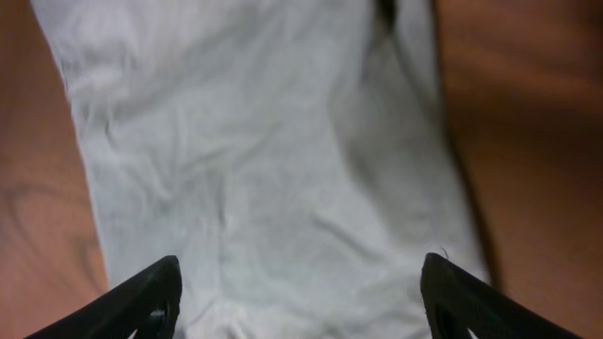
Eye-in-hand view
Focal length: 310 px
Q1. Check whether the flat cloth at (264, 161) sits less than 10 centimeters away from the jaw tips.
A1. No.

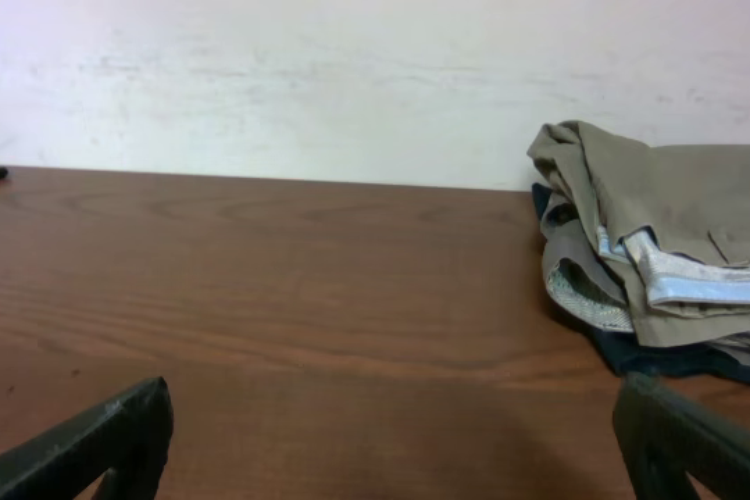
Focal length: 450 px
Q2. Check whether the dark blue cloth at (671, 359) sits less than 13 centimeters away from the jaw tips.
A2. No.

